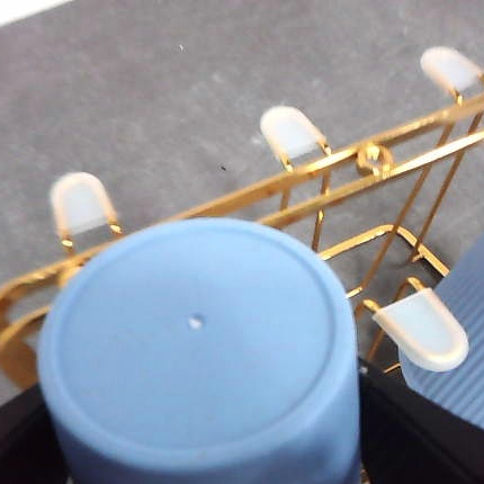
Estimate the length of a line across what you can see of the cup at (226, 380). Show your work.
True size: about 5.4 cm
Edge pixels: (41, 383), (358, 378)
Size in the image = sqrt((358 - 41)^2 + (383 - 378)^2) = 317 px
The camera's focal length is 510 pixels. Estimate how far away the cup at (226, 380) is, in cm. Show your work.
Depth = focal length * true size / size in the image = 510 * 5.4 / 317 = 8.7 cm
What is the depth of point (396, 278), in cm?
33.1
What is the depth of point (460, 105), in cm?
16.3
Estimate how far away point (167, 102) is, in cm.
43.1
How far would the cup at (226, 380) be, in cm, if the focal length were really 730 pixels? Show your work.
Depth = focal length * true size / size in the image = 730 * 5.4 / 317 = 12.4 cm
